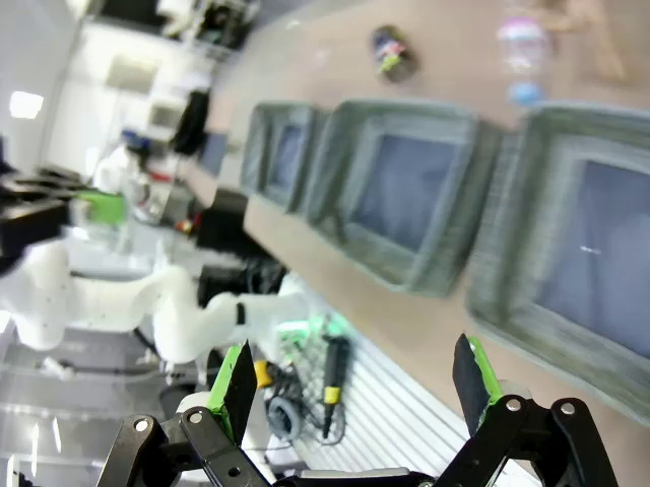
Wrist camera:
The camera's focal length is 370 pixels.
How far is the surface at (x=128, y=38) from me, looking through this camera? Give it in centimetres.
433.3
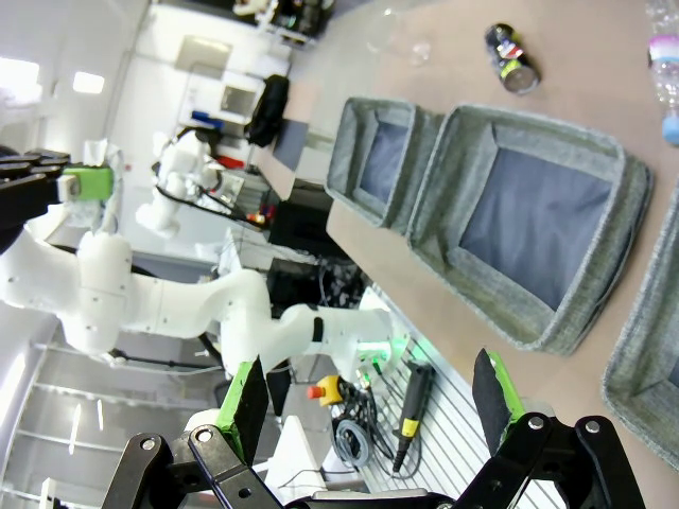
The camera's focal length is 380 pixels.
How far is the surface at (x=178, y=328) from me, looking through this camera? Give it in centimetres.
70.5
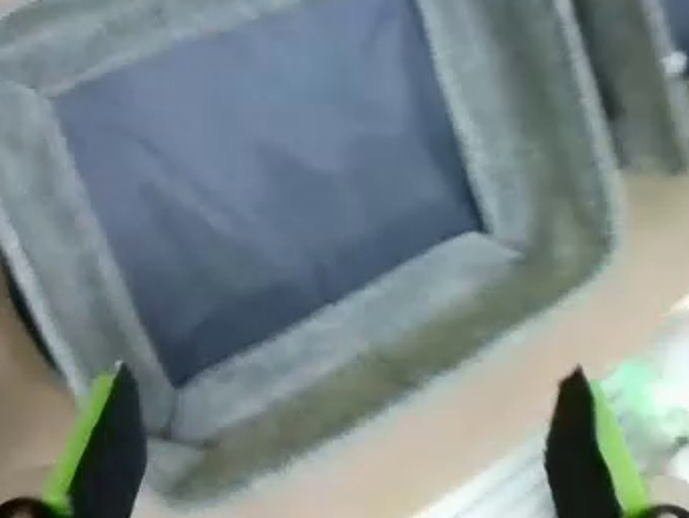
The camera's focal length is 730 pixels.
How far is the surface at (x=635, y=448) from me, looking through this camera? Give it in centimetres.
74.3
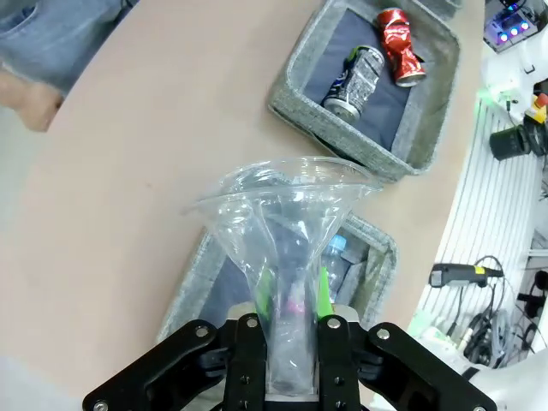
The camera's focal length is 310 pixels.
How far is the surface at (x=248, y=104) from me, looking through this camera? Give it in centimetres.
39.4
